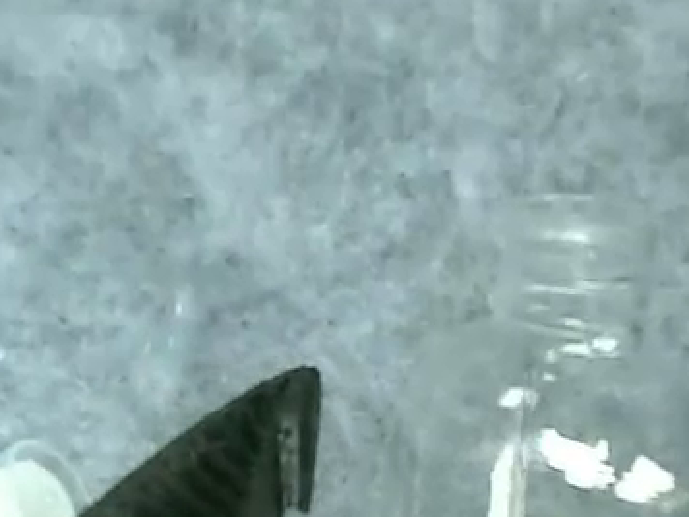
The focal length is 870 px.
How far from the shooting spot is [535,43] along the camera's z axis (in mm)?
113

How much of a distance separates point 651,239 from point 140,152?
0.232 feet

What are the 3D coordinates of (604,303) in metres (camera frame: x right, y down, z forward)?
(0.037, 0.006, 0.122)

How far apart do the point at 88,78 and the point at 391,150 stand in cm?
4.0

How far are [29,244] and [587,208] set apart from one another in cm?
7.6

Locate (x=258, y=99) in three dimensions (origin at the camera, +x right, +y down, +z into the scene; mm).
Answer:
(-11, -21, 115)

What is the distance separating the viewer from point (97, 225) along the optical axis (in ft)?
0.39

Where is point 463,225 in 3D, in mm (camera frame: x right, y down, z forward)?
(16, -5, 119)

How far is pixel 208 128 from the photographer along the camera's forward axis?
0.12 meters

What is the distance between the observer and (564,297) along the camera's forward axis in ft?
0.40

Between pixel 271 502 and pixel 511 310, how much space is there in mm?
42

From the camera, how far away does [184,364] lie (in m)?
0.12

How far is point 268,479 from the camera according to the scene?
106 millimetres

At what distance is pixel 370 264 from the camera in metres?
0.12

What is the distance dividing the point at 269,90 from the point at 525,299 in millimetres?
46

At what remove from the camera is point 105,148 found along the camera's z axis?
11.7 centimetres

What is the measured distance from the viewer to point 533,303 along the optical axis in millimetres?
122
